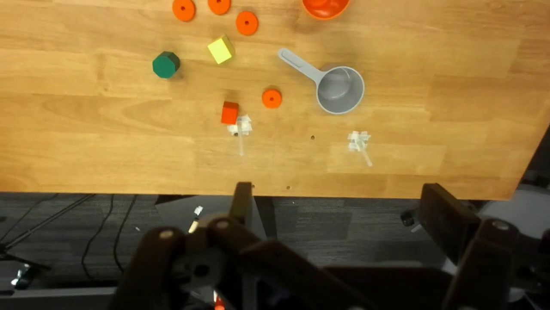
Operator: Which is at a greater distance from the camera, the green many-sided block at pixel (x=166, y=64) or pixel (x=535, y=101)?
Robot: pixel (x=535, y=101)
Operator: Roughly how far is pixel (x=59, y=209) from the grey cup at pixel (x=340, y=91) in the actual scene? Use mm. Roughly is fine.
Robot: 1636 millimeters
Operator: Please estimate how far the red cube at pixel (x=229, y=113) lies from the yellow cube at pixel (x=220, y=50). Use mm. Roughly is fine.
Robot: 110 millimeters
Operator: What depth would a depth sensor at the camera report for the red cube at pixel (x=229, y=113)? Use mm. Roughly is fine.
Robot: 582 millimeters
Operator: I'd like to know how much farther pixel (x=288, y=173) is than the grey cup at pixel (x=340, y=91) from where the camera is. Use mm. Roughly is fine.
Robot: 92 millimeters
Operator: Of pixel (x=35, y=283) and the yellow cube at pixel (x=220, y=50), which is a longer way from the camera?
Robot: pixel (x=35, y=283)
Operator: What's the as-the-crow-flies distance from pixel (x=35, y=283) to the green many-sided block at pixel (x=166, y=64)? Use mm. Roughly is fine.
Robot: 1980 millimeters
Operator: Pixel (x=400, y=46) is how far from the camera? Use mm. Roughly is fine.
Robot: 583 millimeters
